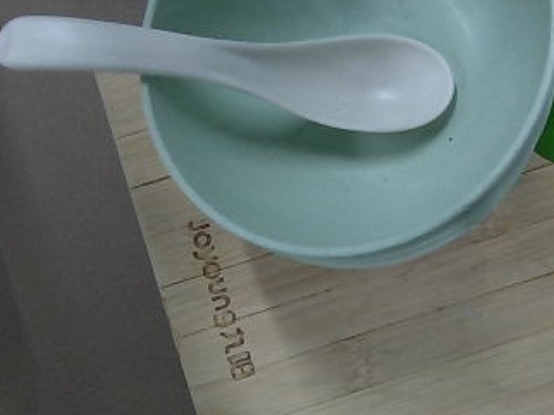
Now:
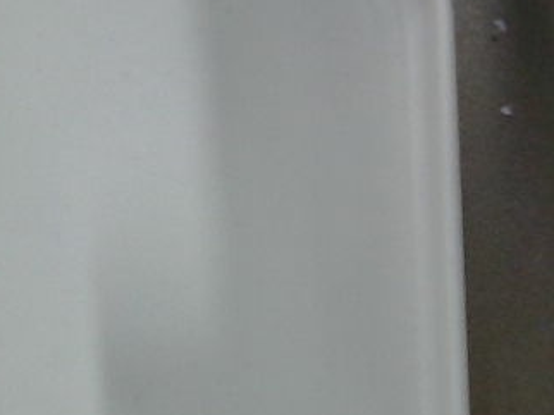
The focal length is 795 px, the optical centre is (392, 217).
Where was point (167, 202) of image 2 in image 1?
out of view
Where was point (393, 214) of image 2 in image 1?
out of view
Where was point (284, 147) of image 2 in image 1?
out of view
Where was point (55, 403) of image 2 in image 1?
out of view
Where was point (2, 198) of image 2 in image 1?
out of view
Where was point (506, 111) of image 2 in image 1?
out of view
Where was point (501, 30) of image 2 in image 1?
out of view
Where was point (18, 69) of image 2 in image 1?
out of view
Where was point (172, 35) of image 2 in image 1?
out of view
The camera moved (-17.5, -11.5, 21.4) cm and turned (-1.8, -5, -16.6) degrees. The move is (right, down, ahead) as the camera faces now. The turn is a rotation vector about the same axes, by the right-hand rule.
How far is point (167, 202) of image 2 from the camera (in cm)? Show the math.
Match in image 1: out of view, so can't triangulate
Depth by eye ~ 16.2 cm
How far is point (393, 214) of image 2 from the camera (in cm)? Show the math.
Match in image 1: out of view, so can't triangulate
Depth by eye ~ 16.0 cm
